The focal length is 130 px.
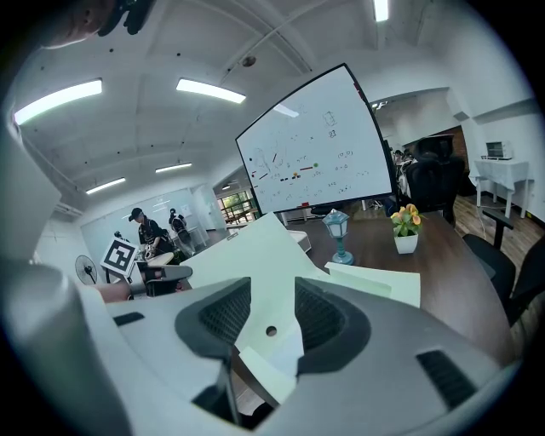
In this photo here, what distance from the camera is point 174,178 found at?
13.315ft

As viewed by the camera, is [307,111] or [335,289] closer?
[335,289]

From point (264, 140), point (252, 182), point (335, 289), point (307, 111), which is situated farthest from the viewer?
point (252, 182)

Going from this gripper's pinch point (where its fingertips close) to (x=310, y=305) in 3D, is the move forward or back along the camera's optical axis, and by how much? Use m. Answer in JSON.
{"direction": "back", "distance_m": 0.024}

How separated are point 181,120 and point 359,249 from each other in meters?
4.277

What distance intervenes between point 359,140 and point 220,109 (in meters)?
3.757

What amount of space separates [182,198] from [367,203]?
576.6 cm

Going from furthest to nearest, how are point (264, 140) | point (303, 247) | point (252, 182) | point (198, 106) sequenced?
point (198, 106) > point (252, 182) > point (264, 140) > point (303, 247)

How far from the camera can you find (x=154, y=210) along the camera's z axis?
355.1cm

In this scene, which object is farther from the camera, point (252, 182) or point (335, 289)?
point (252, 182)

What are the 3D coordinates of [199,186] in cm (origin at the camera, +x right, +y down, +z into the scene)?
(-296.2, -116.8, 473.2)

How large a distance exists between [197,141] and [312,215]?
4337 mm

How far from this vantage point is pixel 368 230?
50.8 centimetres

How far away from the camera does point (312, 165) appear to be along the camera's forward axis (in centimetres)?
86.8

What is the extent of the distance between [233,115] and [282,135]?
3.469 meters

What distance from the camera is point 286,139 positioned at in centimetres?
91.1

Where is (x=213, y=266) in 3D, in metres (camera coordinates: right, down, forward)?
(-0.143, 0.124, 0.281)

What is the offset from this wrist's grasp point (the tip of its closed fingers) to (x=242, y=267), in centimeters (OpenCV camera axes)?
(-7.0, 7.9, 20.1)

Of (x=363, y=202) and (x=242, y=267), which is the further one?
(x=363, y=202)

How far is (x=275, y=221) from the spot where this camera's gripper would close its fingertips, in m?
0.323

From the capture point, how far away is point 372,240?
1.401 feet

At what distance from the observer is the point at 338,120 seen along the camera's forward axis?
2.109ft

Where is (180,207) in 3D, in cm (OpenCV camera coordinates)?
(-344.6, -31.1, 416.8)

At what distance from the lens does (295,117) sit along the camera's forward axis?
80.0cm

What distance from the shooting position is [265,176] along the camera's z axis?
1.179 m

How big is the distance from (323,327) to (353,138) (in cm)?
91.2

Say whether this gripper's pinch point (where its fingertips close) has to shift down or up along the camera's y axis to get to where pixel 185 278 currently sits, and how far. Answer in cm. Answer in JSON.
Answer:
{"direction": "down", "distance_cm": 8.4}
